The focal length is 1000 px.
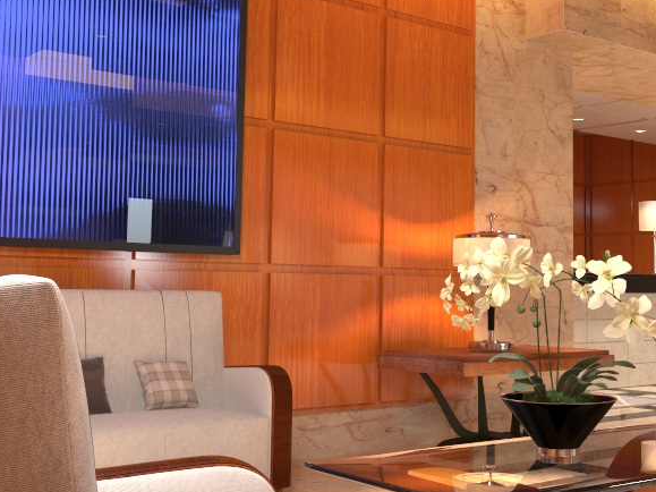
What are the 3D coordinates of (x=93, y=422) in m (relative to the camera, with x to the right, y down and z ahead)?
(-0.97, 0.73, 4.33)

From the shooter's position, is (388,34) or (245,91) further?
(388,34)

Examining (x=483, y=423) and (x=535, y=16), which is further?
(x=535, y=16)

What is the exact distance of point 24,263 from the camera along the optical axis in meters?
4.83

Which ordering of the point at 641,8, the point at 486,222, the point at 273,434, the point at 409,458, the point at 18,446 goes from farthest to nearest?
the point at 641,8, the point at 486,222, the point at 273,434, the point at 409,458, the point at 18,446

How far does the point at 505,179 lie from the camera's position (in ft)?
22.3

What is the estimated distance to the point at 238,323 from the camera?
5.48 meters

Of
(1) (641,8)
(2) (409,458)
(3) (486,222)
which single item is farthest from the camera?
(1) (641,8)

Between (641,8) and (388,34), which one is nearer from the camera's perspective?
(388,34)

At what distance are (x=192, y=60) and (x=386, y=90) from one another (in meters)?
1.36

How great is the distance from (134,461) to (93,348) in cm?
63

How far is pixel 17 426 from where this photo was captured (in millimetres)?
1475

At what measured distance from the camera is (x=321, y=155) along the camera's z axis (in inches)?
229

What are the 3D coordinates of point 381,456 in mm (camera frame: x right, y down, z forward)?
(150, 581, 2818)

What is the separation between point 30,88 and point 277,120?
1.40 meters

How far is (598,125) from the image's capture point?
38.2ft

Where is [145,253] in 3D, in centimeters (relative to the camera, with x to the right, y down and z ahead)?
(-91, 3, 517)

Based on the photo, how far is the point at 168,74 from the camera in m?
5.20

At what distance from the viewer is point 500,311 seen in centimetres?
673

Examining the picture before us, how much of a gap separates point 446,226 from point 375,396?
3.86ft

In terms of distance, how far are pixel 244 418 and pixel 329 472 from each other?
81.5 inches

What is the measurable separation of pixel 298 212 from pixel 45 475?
4276 mm

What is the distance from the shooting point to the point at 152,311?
4878mm
